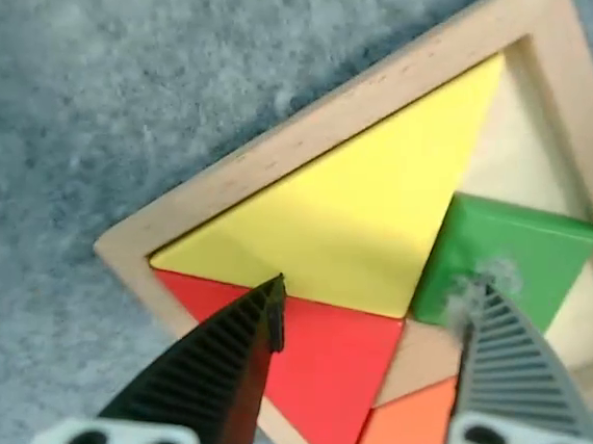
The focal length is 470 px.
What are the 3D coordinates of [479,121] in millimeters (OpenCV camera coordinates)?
(39, -21, 100)

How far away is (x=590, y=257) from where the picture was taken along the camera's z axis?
0.121 meters

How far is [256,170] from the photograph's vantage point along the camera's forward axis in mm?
108

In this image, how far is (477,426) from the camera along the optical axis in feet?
0.239

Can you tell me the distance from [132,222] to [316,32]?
6.2 cm

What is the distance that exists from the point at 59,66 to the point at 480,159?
0.100 metres

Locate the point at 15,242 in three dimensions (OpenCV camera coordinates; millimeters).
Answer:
(-78, 6, 131)

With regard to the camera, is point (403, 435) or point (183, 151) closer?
point (183, 151)

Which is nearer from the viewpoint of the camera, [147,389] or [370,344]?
[147,389]

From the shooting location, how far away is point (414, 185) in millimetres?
107

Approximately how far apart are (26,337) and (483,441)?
13.4 cm

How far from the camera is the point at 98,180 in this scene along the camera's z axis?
0.396 ft

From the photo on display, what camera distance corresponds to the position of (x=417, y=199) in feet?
0.356

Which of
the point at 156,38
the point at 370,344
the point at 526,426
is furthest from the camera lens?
the point at 370,344

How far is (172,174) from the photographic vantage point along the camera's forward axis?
0.390 ft

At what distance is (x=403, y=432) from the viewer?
144mm

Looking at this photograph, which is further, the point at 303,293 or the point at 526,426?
the point at 303,293

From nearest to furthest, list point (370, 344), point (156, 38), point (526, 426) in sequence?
point (526, 426)
point (156, 38)
point (370, 344)

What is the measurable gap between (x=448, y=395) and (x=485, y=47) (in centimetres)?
9.5

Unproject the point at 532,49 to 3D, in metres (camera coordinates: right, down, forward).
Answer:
(0.047, -0.035, 0.095)

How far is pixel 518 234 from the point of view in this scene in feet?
0.366

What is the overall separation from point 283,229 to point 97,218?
0.051 meters

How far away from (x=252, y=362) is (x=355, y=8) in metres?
0.079
